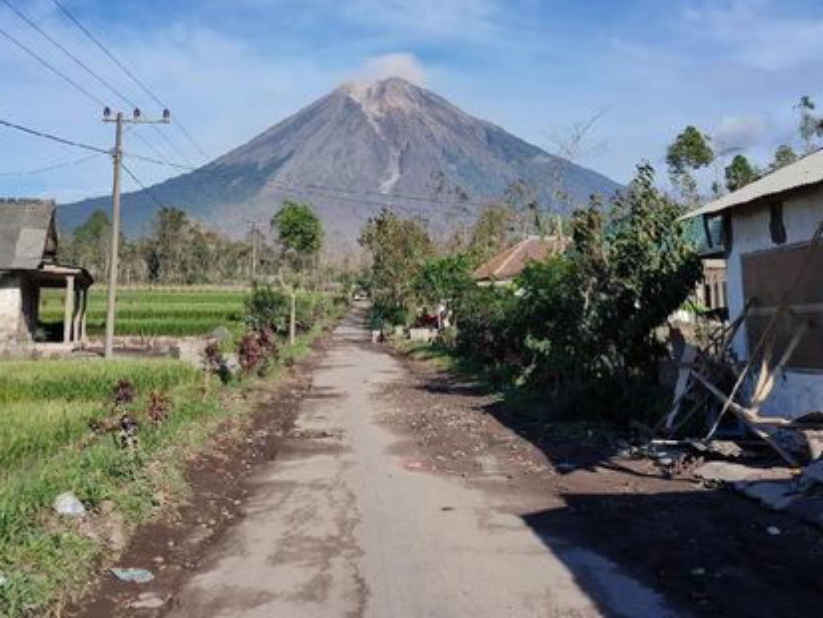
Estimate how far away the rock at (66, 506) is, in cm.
716.2
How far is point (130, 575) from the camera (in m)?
6.672
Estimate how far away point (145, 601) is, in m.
6.199
